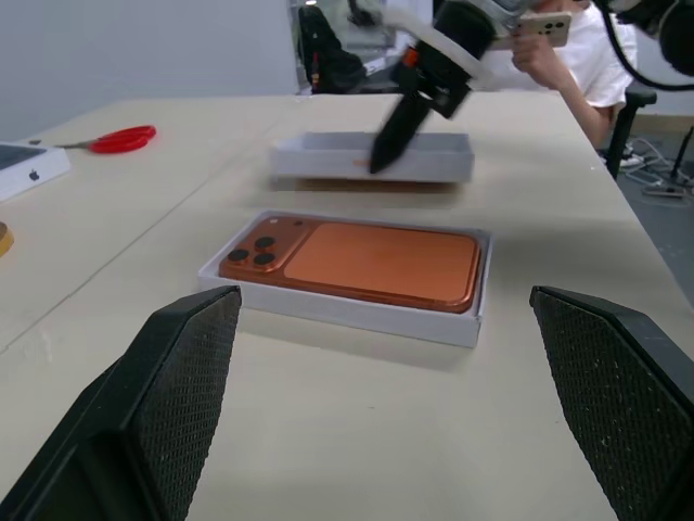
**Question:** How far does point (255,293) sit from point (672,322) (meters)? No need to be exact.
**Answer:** 0.23 m

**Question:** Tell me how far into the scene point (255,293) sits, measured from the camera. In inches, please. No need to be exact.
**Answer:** 10 in

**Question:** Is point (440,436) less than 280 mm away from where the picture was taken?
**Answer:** yes

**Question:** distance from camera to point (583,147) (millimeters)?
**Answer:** 446 mm

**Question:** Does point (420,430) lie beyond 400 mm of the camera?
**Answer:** no

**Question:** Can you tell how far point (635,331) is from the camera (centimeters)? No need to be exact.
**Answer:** 7 cm

